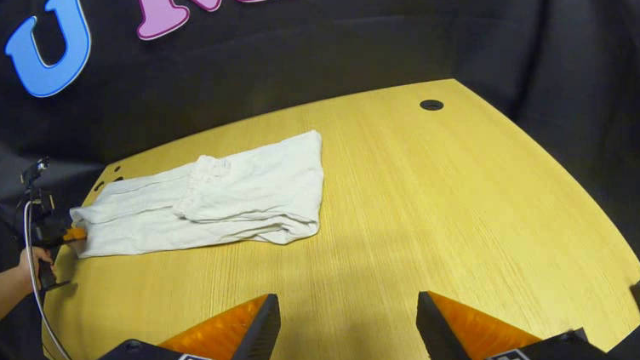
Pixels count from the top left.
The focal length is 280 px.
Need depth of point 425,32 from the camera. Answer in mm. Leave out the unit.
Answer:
520
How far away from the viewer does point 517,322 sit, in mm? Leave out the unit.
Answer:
202
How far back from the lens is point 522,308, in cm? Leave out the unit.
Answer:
21.2
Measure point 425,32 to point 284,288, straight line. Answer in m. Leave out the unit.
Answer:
0.652
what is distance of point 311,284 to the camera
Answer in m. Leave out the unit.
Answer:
0.318
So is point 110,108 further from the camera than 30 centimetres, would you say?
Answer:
Yep.
